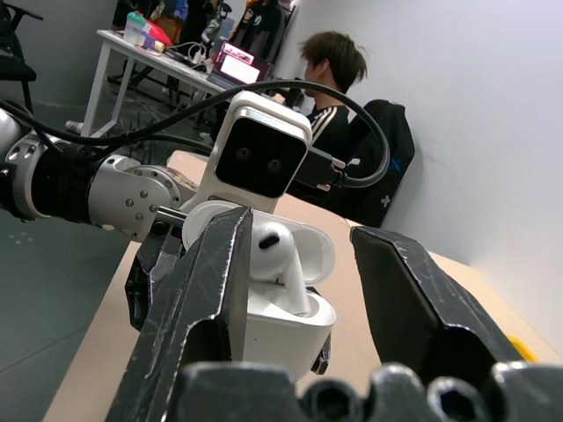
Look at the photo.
1. Depth to the point at (x=158, y=172), please.
[1] 0.255m [2] 0.502m [3] 0.992m [4] 0.129m
[1] 0.255m
2. I want the one farther from the camera, the point at (x=522, y=314) or the point at (x=134, y=278).
[1] the point at (x=134, y=278) [2] the point at (x=522, y=314)
[2] the point at (x=522, y=314)
3. What's the depth to the earbud at (x=280, y=265)?
[1] 0.123m [2] 0.192m
[1] 0.123m
4. The point at (x=232, y=280) or the point at (x=132, y=25): which one is nearer the camera?
[1] the point at (x=232, y=280) [2] the point at (x=132, y=25)
[1] the point at (x=232, y=280)
5. Note to self: check how much farther the point at (x=107, y=207) is from the camera than the point at (x=291, y=266).
[1] 0.121m [2] 0.188m
[1] 0.121m
6. How far is the point at (x=291, y=266) away from the earbud at (x=280, y=265)? (Unit: m)
0.005m
7. I'm wondering how far the point at (x=232, y=280) is from the point at (x=132, y=25).
[1] 2.030m [2] 1.062m [3] 7.419m [4] 3.881m
[1] 2.030m
